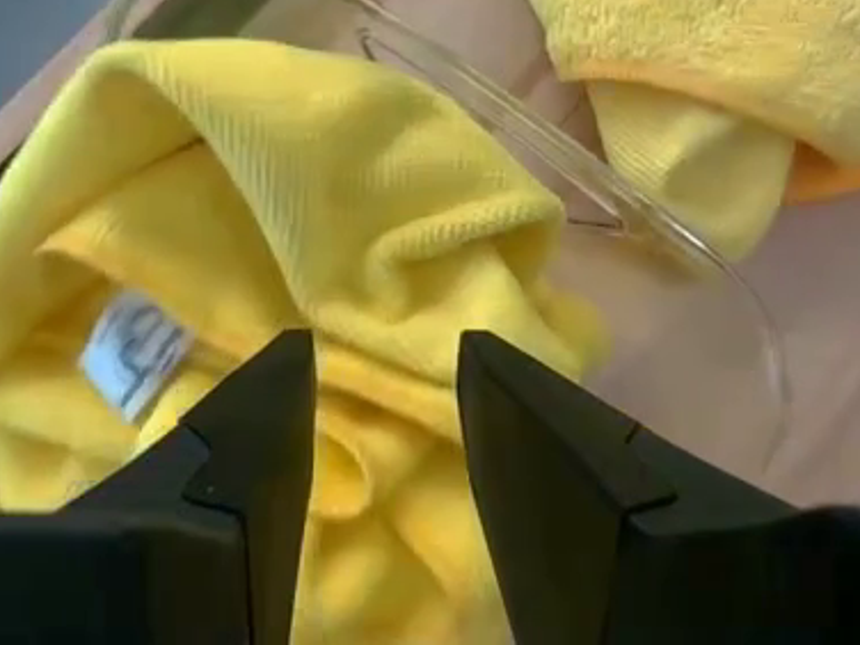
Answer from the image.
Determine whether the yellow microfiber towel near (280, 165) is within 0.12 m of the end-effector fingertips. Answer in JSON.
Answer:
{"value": true}
